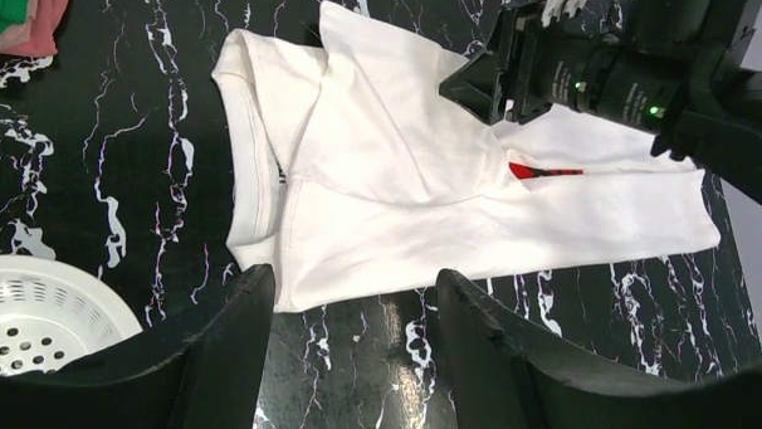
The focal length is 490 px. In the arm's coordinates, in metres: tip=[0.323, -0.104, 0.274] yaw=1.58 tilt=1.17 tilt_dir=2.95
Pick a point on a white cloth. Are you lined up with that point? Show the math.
White cloth: at (400, 191)
Going straight down, the gripper lands at: (210, 319)
Error right in the picture ≈ 0.160 m
Error up in the picture ≈ 0.123 m
Picture right, in the arm's axes = (cos(yaw), sin(yaw)) = (cos(1.58), sin(1.58)) = (-0.009, 1.000)
Picture up, in the arm's axes = (-sin(yaw), cos(yaw)) = (-1.000, -0.009)
Move = error right × picture right + error up × picture up = 0.160 × (-0.009, 1.000) + 0.123 × (-1.000, -0.009) = (-0.124, 0.159) m
Target = tip + move = (0.323, -0.104) + (-0.124, 0.159) = (0.199, 0.055) m
Distance to move = √((-0.124)² + 0.159²) = 0.202 m
Lined up (within 0.02 m)? 0.202 ≥ 0.02, so no
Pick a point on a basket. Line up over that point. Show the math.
Basket: at (30, 313)
Going straight down, the gripper lands at: (210, 319)
Error right in the picture ≈ -0.118 m
Error up in the picture ≈ -0.002 m
Picture right, in the arm's axes = (cos(yaw), sin(yaw)) = (cos(1.58), sin(1.58)) = (-0.009, 1.000)
Picture up, in the arm's axes = (-sin(yaw), cos(yaw)) = (-1.000, -0.009)
Move = error right × picture right + error up × picture up = -0.118 × (-0.009, 1.000) + (-0.002) × (-1.000, -0.009) = (0.003, -0.118) m
Target = tip + move = (0.323, -0.104) + (0.003, -0.118) = (0.326, -0.222) m
Distance to move = √(0.003² + (-0.118)²) = 0.118 m
Already lined up (within 0.02 m)? 0.118 ≥ 0.02, so no
